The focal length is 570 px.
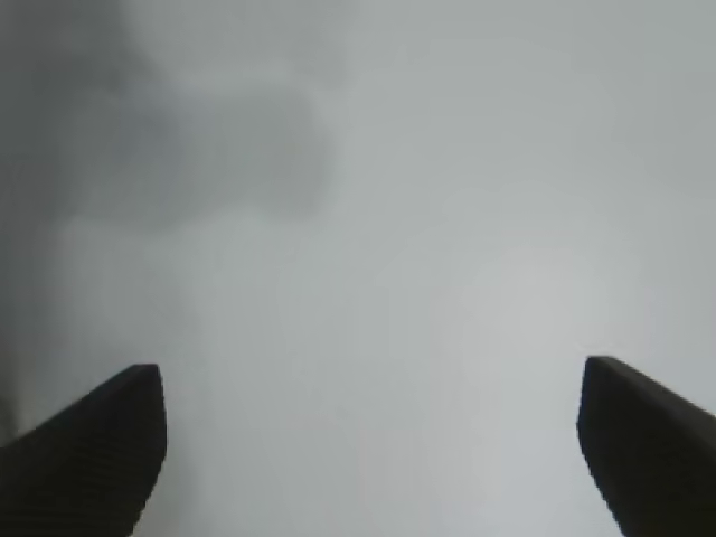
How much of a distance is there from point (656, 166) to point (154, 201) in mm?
279

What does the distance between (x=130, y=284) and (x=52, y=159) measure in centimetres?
8.1

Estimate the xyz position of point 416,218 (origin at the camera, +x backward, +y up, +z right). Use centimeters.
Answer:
(-32.3, 2.1, 3.1)

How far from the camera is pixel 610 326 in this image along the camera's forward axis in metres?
0.33

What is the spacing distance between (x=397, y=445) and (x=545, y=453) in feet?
0.28

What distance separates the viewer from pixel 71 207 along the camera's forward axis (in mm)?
322

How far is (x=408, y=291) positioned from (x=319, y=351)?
62mm

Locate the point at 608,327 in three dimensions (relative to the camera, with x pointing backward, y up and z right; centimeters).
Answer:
(-32.7, -4.0, 14.0)

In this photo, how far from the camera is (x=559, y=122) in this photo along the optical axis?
318mm

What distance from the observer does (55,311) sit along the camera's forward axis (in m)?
0.33

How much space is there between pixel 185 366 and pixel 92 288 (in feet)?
0.22

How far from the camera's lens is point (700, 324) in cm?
32.7

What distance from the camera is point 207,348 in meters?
0.33

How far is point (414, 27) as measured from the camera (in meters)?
0.31

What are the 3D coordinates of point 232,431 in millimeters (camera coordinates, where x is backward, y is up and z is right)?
(-334, -101, -75)

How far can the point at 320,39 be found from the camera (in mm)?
315

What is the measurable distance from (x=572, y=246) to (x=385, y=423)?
14.7 cm

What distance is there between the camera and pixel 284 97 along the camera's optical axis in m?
0.32
